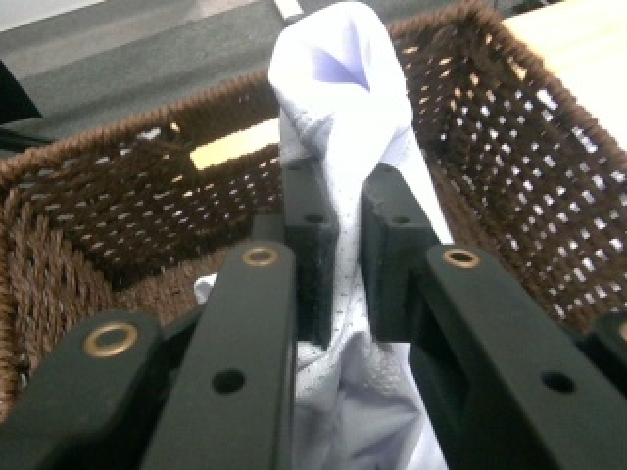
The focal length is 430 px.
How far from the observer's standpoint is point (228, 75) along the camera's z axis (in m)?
1.28

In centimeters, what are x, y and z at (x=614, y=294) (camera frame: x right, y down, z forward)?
(14.5, 2.9, 20.5)

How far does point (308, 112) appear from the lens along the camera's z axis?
0.338 ft

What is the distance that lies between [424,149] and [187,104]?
0.18 m

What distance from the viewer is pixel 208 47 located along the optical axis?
52.93 inches

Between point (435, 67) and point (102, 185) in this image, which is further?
point (435, 67)

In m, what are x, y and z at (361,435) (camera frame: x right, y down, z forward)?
(0.011, 0.047, 0.099)

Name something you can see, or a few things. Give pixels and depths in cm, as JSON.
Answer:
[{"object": "cloth", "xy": [337, 108], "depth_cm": 10.2}]

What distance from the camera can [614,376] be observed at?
5.9 centimetres

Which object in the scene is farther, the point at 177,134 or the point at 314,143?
the point at 177,134

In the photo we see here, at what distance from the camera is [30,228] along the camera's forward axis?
201 millimetres

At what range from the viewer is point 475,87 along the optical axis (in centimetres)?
24.6

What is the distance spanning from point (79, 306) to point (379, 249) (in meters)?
0.19

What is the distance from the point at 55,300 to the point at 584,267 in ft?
0.86

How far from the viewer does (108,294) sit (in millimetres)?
264

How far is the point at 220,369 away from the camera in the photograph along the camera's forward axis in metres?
0.06

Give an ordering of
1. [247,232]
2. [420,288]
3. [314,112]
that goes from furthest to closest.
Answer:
[247,232] > [314,112] > [420,288]
